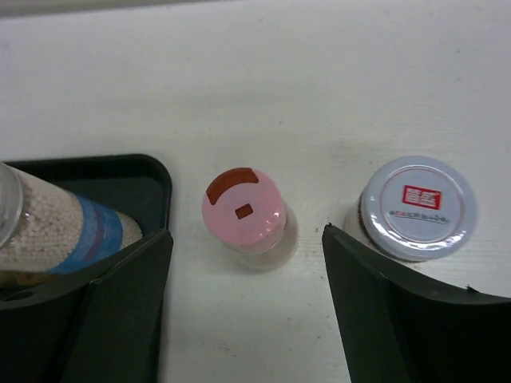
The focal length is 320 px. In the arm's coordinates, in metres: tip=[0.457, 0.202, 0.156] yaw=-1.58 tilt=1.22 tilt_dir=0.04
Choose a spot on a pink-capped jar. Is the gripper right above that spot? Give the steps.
Pink-capped jar: pixel (247, 215)
Going straight down, the gripper lands at: (255, 245)
Offset right in the picture ≈ -0.004 m
Offset up in the picture ≈ 0.016 m
Picture right, in the arm's axes = (cos(yaw), sin(yaw)) = (cos(-1.58), sin(-1.58)) = (-0.009, -1.000)
Picture up, in the arm's axes = (-sin(yaw), cos(yaw)) = (1.000, -0.009)
Move = offset right * picture right + offset up * picture up = -0.004 * (-0.009, -1.000) + 0.016 * (1.000, -0.009) = (0.016, 0.004) m
Target = tip + move = (0.457, 0.202) + (0.016, 0.004) = (0.473, 0.206) m
Distance to move = sqrt(0.016^2 + 0.004^2) = 0.016 m
Lined up (within 0.02 m)? 0.016 < 0.02, so yes
